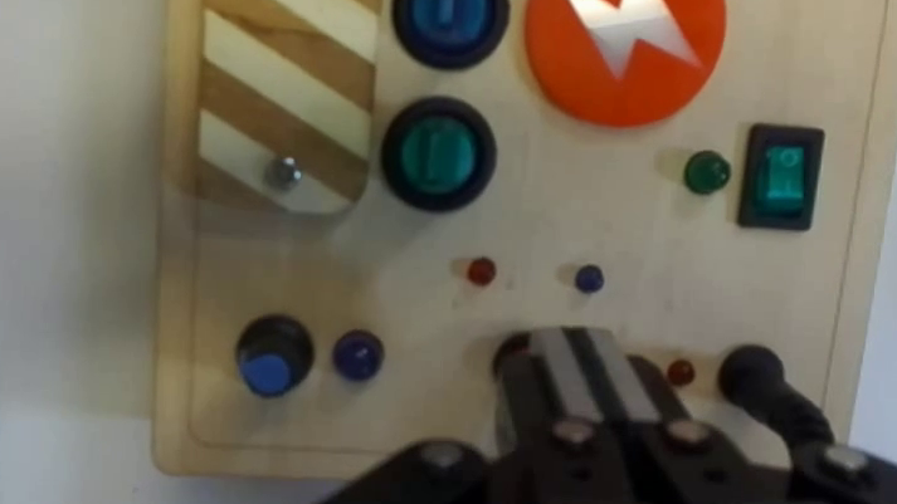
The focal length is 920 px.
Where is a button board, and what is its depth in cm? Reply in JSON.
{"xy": [546, 176], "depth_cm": 18.6}
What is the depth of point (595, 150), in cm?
18.6
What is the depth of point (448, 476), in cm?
11.7
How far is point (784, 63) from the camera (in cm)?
18.5
